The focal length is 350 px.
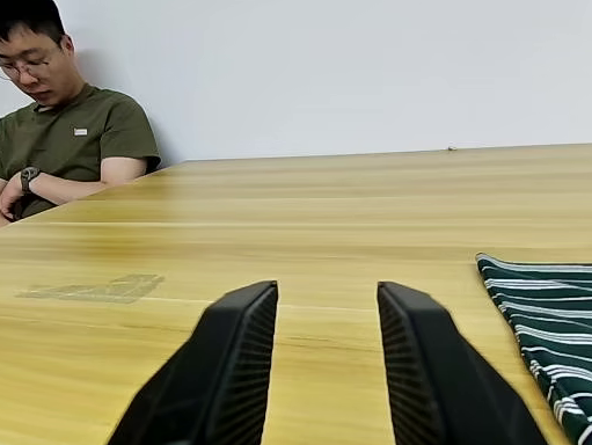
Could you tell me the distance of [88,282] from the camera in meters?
0.355

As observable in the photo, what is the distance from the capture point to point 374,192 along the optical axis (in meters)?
0.530

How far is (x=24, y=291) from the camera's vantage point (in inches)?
13.71

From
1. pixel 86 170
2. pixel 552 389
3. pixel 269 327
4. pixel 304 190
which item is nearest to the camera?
pixel 269 327

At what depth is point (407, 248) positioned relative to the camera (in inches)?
14.12

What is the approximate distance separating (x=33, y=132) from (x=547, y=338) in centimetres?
112.9

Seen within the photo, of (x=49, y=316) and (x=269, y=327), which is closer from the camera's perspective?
(x=269, y=327)

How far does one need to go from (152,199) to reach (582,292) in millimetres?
585

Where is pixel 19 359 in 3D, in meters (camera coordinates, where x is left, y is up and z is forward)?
(0.199, -0.099, 0.254)

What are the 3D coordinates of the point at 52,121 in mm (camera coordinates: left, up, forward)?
(604, 249, 935)

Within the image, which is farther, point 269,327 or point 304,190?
point 304,190

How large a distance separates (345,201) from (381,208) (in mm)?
58

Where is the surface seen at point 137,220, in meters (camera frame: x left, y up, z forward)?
(0.226, 0.001, 0.518)

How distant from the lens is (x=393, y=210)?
1.507 ft

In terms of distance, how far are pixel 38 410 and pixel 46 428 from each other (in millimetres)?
18

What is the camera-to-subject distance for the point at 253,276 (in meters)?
0.338

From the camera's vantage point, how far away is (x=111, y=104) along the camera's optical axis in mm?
925

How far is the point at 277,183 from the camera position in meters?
0.622

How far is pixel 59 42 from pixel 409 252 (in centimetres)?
95.9

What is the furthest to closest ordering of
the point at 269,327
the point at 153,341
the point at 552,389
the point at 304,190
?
the point at 304,190
the point at 153,341
the point at 552,389
the point at 269,327

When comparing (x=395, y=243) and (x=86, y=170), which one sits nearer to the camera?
(x=395, y=243)

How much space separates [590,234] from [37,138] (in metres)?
1.131

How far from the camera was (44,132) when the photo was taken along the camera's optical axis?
933 millimetres
